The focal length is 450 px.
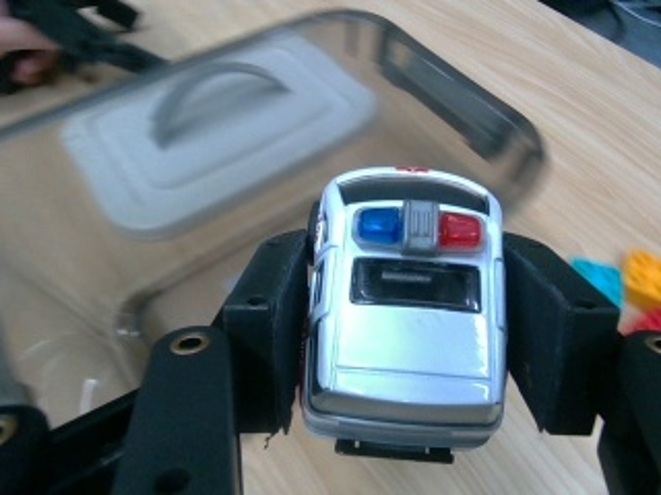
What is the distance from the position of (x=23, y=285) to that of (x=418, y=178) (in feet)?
0.671

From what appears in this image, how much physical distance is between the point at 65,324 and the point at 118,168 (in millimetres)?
130

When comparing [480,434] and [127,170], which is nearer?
[480,434]

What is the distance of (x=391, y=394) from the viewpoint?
79 mm

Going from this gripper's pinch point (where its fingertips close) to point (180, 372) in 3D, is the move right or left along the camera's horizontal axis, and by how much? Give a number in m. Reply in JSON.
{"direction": "left", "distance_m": 0.036}

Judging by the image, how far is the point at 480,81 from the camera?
0.423 metres

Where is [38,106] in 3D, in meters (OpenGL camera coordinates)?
(-0.262, 0.128, -0.416)

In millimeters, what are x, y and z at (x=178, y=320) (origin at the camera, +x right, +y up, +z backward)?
(-96, -47, -290)

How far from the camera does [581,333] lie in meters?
0.071

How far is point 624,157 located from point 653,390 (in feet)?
1.244

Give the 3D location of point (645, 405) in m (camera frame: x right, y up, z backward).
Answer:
(0.043, -0.022, -0.059)

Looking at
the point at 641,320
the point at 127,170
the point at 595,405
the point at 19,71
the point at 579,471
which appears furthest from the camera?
the point at 19,71

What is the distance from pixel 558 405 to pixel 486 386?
0.041 feet

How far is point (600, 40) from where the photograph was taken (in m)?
0.460

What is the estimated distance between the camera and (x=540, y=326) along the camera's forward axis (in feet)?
0.264

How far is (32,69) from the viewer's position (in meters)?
0.405

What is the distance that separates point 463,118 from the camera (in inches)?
8.90

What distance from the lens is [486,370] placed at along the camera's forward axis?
0.265 ft

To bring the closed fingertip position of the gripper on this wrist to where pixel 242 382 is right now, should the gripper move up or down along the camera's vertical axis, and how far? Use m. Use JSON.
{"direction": "down", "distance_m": 0.017}

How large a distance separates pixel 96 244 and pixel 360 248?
0.952ft

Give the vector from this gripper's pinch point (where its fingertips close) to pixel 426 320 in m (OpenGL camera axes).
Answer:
(0.004, -0.008, 0.027)

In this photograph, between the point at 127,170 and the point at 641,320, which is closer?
the point at 641,320

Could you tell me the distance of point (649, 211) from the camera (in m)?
0.332

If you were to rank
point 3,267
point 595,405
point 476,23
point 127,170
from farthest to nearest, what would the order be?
point 476,23 > point 127,170 > point 3,267 > point 595,405

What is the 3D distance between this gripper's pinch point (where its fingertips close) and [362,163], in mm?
264

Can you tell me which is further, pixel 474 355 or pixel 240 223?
pixel 240 223

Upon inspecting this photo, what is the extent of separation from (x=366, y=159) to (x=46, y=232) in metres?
0.228
